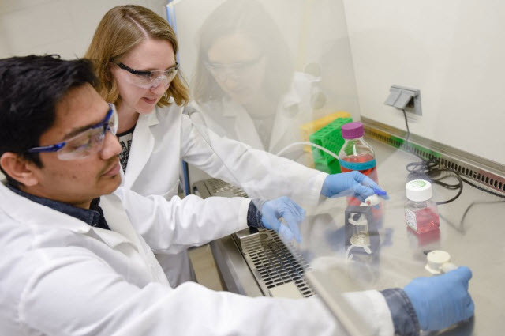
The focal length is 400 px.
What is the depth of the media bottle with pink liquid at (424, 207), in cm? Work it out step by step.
Endpoints: (413, 179), (425, 233)
True size: about 12.8 cm
Apparent size = sqrt((425 - 413)^2 + (233 - 179)^2) = 55 px
Depth = focal length * true size / apparent size = 400 * 12.8 / 55 = 93.1 cm
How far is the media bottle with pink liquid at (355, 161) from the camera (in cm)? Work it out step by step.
Endpoints: (349, 122), (359, 204)
True size: about 24.2 cm
Apparent size = sqrt((359 - 349)^2 + (204 - 122)^2) = 83 px
Depth = focal length * true size / apparent size = 400 * 24.2 / 83 = 116.6 cm
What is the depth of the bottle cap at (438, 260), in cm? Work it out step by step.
Endpoints: (424, 266), (456, 266)
True size: about 6.3 cm
Apparent size = 456 - 424 = 32 px
Depth = focal length * true size / apparent size = 400 * 6.3 / 32 = 78.8 cm
